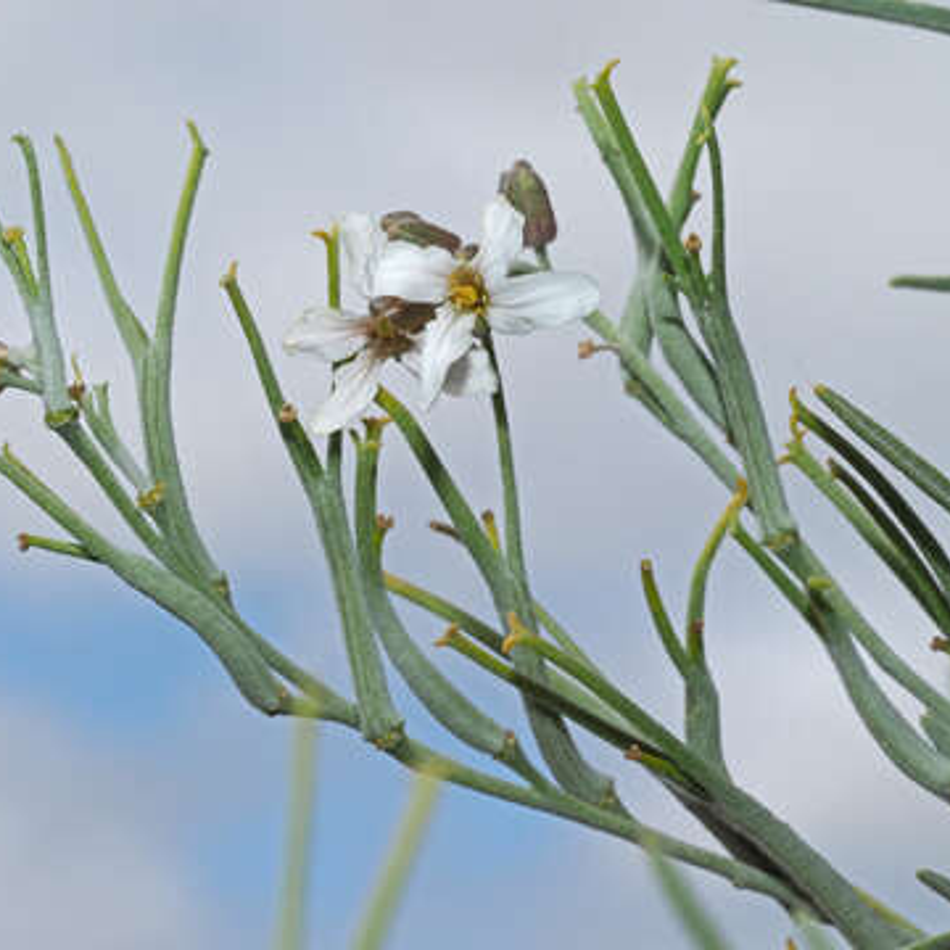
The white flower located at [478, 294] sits 17.3 centimetres from the camera.
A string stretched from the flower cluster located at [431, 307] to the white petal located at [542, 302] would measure 1.0 centimetres.
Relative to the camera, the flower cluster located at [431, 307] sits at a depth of 17.8 centimetres.
